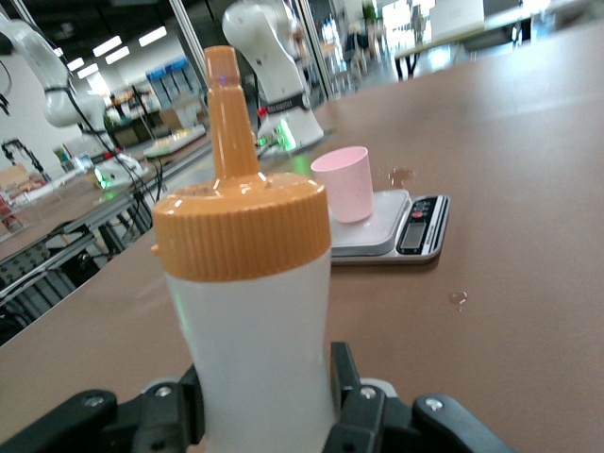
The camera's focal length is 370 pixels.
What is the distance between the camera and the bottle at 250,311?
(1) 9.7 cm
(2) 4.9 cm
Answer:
(1)
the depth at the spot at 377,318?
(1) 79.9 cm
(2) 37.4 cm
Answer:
(2)
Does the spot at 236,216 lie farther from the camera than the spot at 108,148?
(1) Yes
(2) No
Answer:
(2)
